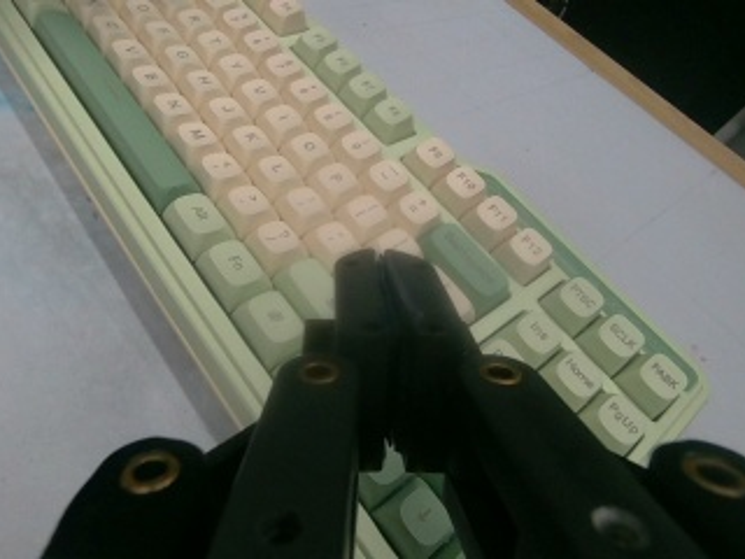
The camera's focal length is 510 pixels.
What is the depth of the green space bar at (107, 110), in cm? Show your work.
Physical span ≈ 1.7 cm
Endpoints: (94, 120), (130, 95)
Apparent span = √((130 - 94)² + (120 - 95)²) = 44 px
Distance from the camera = focal length × physical span / apparent span = 510 × 1.7 / 44 = 19.7 cm
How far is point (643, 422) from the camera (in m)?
0.17
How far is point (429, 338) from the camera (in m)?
0.08
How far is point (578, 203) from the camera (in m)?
0.29
